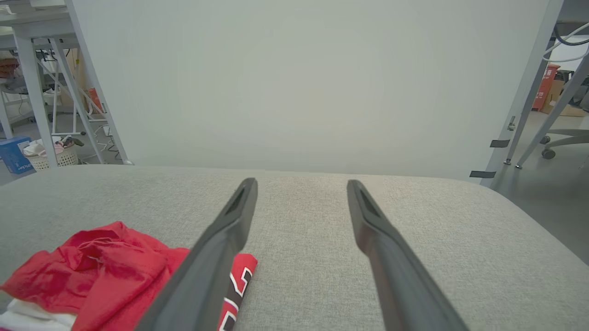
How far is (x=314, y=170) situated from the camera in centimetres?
70.2

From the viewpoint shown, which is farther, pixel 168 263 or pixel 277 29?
pixel 277 29

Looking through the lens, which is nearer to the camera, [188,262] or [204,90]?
[188,262]

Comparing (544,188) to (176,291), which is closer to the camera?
(176,291)

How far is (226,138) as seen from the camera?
71.0 centimetres

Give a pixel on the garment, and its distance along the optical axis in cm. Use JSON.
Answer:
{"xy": [106, 276], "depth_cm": 20.8}

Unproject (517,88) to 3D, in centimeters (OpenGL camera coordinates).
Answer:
(53.0, 17.8, -51.2)

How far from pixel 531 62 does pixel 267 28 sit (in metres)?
0.616

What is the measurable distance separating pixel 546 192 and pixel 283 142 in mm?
1479

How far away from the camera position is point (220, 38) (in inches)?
22.82

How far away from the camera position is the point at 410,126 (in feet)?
1.955

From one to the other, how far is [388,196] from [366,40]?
37.1 centimetres

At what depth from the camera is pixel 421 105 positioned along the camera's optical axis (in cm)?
56.8

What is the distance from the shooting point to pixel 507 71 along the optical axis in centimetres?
50.1

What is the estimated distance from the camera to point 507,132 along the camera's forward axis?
55.9cm

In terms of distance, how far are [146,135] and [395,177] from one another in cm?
78.7

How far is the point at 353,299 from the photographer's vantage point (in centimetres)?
22.3

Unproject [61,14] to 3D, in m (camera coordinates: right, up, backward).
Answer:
(-0.821, 0.530, -0.743)
